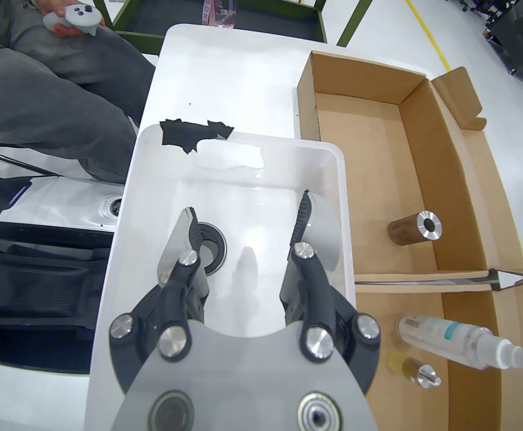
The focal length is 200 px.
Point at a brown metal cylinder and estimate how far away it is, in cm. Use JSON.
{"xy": [422, 226], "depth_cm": 23.5}
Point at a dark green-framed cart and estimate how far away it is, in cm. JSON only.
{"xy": [142, 21], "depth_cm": 59.8}
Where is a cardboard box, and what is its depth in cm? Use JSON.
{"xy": [411, 139], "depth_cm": 33.3}
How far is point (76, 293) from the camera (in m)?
0.471
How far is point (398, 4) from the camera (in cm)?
176.3
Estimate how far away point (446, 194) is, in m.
0.271
